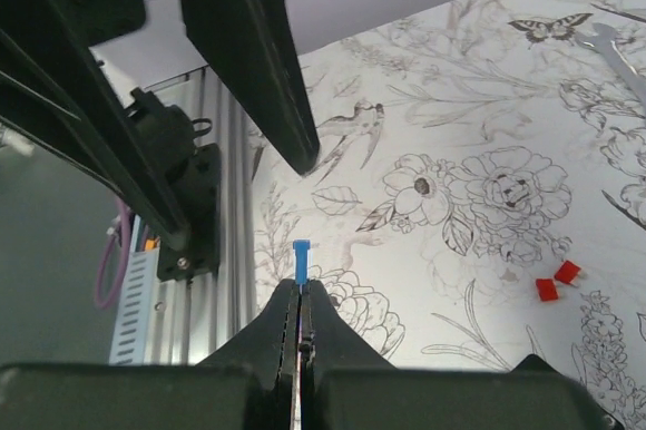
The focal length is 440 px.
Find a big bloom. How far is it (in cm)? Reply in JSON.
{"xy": [514, 188], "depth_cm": 41.5}
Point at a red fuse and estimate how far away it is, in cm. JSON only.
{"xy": [548, 292], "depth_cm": 34.7}
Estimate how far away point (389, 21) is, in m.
0.679
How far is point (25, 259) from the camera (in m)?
0.570
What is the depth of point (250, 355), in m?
0.081
